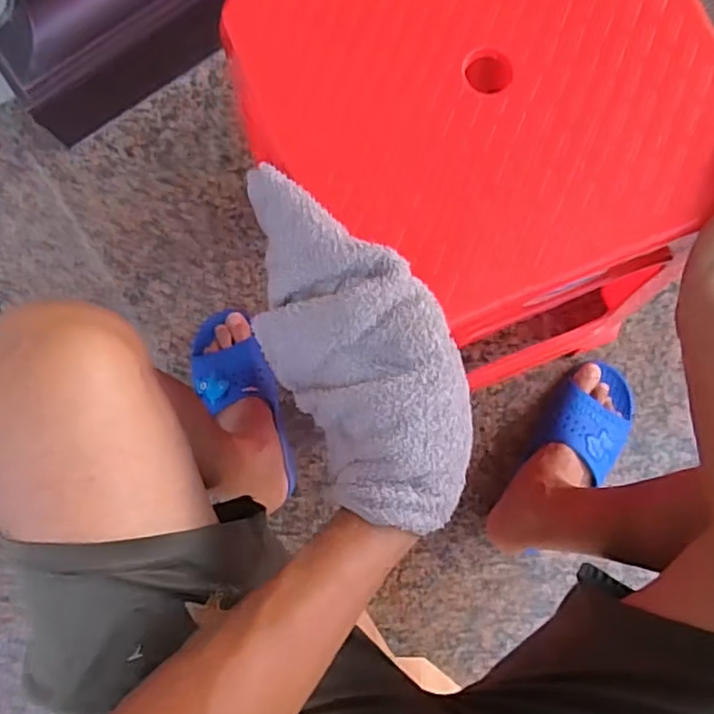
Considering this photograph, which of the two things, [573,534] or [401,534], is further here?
[573,534]

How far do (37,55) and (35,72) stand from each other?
0.062ft

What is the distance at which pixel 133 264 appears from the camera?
2.872 ft

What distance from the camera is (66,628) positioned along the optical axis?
391 millimetres

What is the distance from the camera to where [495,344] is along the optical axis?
84.5 centimetres

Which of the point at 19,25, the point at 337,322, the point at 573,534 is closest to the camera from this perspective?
the point at 337,322

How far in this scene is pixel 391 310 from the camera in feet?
1.22

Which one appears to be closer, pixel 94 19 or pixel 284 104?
pixel 284 104

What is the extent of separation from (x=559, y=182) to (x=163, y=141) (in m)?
0.65

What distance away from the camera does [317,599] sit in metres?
0.37

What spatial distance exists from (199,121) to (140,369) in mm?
591

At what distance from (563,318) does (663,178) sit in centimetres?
46.1

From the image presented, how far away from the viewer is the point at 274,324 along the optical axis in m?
0.40

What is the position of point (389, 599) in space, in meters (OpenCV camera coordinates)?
(0.042, 0.315, 0.826)

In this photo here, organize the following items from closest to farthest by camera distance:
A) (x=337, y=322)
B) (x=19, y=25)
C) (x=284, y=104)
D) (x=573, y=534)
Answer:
(x=337, y=322)
(x=284, y=104)
(x=573, y=534)
(x=19, y=25)

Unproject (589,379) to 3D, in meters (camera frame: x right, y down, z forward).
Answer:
(0.297, 0.028, 0.815)

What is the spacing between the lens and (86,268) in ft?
2.88

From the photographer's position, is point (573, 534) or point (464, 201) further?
point (573, 534)

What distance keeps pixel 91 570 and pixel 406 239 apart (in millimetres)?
276

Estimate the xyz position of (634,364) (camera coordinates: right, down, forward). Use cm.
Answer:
(36.1, 1.0, 82.8)

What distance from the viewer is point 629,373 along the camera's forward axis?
0.83 meters

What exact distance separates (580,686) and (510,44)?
1.437ft

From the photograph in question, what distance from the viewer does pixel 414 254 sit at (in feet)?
1.31
